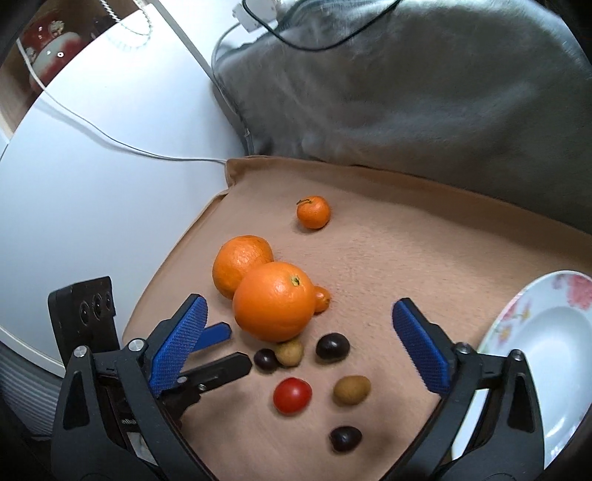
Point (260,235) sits 289 millimeters from the camera.
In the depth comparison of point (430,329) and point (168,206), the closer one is point (430,329).
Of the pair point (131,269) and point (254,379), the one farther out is point (131,269).
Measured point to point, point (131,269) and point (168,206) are 127 millimeters apart.
